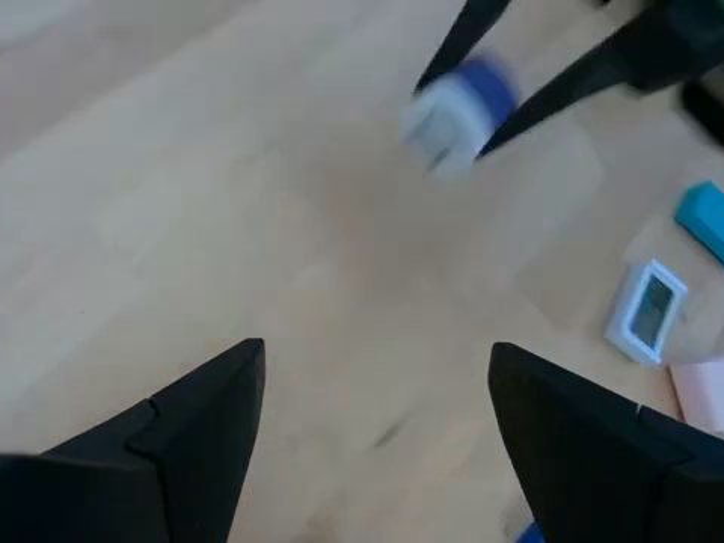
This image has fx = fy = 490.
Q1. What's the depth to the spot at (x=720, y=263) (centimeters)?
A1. Depth: 38.2 cm.

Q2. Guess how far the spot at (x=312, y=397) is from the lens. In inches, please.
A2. Roughly 10.1 in.

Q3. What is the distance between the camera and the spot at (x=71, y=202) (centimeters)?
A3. Roughly 23.5 cm from the viewpoint.

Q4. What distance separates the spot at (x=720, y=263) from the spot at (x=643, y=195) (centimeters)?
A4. approx 8.1 cm

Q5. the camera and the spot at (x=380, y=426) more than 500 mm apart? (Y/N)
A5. N

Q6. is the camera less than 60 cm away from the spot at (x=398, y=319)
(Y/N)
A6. Y

